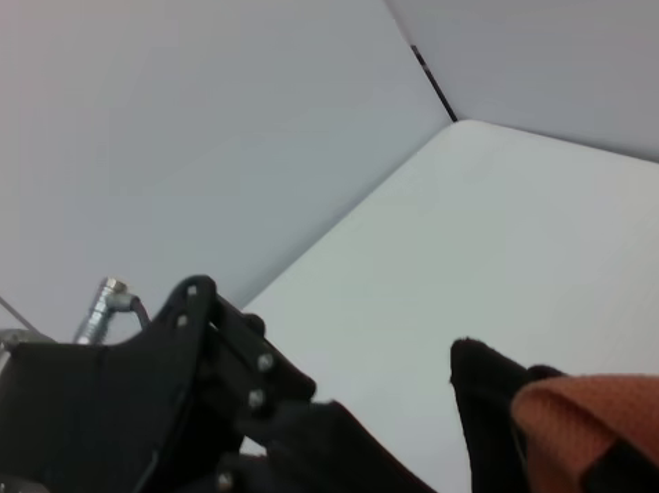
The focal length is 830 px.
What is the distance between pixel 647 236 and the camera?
1.745ft

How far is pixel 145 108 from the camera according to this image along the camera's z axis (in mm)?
662

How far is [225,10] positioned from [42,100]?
15.7 cm

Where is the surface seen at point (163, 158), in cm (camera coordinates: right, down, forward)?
(-13.4, -7.1, 68.1)

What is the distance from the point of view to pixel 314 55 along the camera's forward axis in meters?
0.715

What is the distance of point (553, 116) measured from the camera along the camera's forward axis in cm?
65.6

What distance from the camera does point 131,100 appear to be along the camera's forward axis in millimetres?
656

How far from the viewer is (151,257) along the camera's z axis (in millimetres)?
702

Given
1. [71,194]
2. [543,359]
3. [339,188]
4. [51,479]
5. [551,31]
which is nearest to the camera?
[51,479]

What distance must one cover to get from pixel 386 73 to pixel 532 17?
0.632ft

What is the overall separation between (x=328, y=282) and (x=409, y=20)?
0.236 metres

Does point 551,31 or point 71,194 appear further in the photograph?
point 71,194

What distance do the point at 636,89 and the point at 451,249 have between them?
17.2 centimetres

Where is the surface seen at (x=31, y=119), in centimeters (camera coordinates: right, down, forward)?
(-22.0, -9.4, 62.6)

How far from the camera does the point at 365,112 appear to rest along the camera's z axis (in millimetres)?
755

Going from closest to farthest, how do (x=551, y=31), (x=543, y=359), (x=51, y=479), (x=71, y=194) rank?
(x=51, y=479), (x=543, y=359), (x=551, y=31), (x=71, y=194)

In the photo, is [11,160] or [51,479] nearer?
[51,479]

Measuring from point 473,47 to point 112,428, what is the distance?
52.8cm

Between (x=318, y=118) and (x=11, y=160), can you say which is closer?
(x=11, y=160)

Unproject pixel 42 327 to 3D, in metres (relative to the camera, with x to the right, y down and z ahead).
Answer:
(-0.231, 0.066, 0.678)

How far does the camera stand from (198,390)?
0.215 m

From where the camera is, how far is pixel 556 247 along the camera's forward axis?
57.1 cm

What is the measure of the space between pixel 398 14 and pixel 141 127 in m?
0.242
